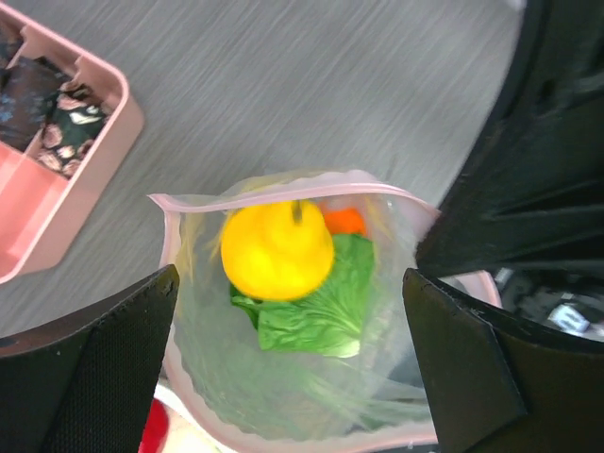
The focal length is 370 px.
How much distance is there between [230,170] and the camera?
0.45 metres

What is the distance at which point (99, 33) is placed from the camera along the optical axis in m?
0.44

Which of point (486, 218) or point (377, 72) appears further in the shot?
point (377, 72)

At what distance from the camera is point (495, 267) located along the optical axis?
0.14 meters

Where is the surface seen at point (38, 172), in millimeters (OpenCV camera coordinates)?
(-279, -59, 387)

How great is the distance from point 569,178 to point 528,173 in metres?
0.01

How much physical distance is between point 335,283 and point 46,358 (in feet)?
0.79

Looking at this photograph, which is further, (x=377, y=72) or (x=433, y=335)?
(x=377, y=72)

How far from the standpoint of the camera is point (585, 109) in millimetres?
90

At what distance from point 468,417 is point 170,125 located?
43.7cm

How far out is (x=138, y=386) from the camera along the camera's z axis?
111 mm

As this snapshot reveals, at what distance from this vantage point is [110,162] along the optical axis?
0.40 metres

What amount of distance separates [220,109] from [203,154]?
5.8 centimetres

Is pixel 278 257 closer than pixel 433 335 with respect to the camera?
No

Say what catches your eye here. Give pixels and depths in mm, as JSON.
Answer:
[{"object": "yellow fruit", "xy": [276, 249], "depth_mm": 227}]

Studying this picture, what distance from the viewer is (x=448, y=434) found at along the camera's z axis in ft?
0.35

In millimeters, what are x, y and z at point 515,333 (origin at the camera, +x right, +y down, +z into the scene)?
(47, 23, 82)

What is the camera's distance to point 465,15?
19.06 inches
